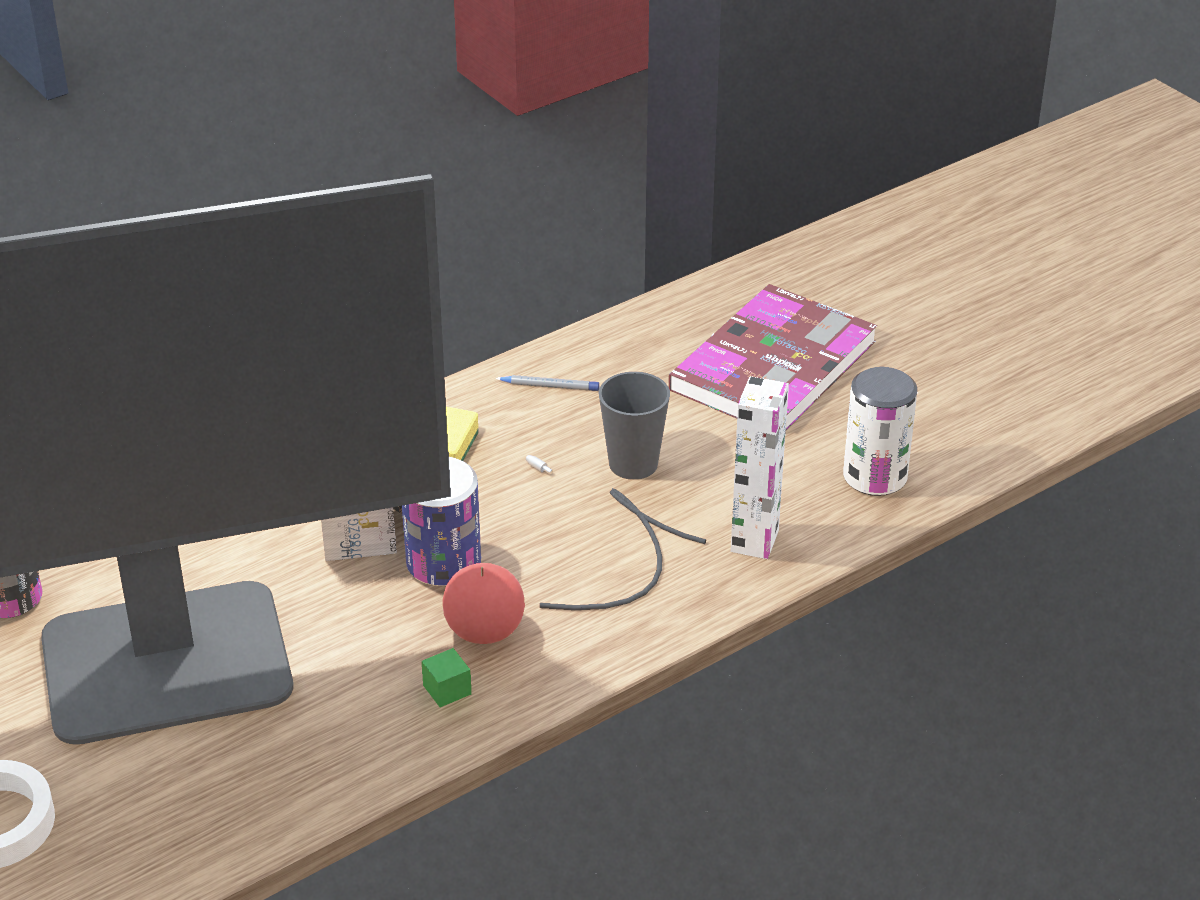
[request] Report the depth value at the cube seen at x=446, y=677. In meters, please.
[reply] Approx. 2.01 m
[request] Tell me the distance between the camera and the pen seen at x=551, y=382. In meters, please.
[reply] Approx. 2.39 m
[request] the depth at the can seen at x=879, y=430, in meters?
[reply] Approx. 2.20 m
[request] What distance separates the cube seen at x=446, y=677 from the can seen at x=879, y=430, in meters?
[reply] Approx. 0.51 m
